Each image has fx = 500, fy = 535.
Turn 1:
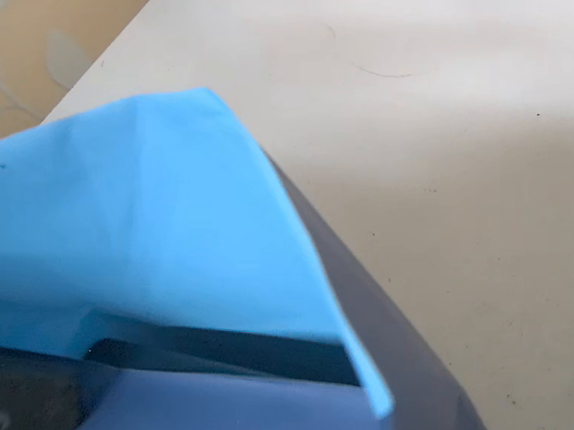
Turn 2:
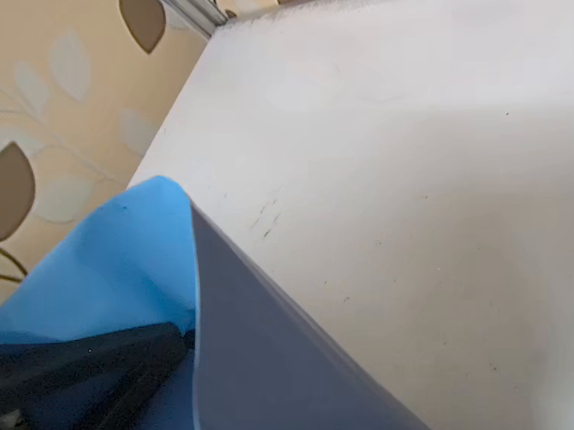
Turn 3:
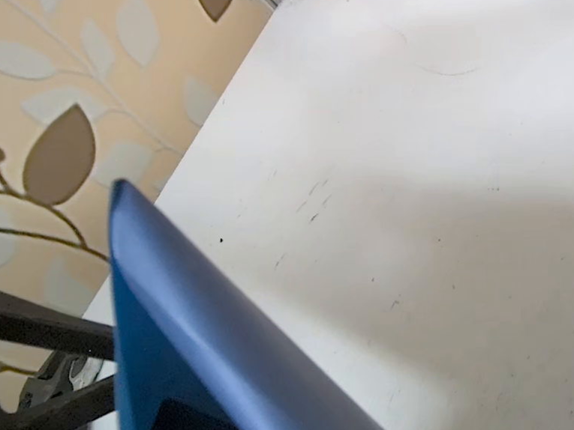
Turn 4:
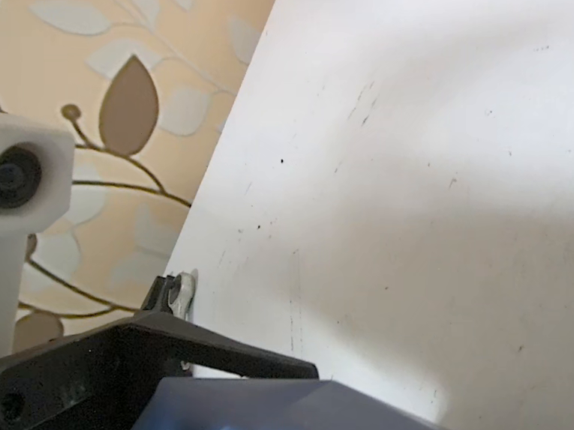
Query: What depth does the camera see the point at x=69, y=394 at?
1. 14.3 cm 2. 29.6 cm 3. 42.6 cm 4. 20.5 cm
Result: 4
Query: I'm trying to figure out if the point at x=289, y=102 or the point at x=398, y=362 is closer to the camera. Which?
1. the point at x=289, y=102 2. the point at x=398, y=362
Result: 2
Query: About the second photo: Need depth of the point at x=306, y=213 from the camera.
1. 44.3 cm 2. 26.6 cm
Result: 1
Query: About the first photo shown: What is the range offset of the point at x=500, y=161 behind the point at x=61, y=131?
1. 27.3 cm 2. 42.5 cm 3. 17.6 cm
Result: 3
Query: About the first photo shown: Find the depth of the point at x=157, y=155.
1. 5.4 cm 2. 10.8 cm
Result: 2
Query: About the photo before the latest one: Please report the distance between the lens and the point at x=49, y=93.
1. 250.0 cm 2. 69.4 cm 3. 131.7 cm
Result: 2
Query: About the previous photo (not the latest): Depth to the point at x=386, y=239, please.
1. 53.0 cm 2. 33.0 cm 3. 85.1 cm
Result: 2
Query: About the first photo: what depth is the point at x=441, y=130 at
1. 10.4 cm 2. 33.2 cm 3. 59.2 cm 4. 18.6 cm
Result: 2
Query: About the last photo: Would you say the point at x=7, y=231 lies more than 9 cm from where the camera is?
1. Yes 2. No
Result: 1
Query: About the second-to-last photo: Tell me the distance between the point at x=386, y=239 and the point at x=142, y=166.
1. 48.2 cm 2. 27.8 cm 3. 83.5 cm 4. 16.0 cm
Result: 1
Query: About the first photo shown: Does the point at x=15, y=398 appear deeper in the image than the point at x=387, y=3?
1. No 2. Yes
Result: 1
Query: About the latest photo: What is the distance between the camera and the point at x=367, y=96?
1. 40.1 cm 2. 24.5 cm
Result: 1
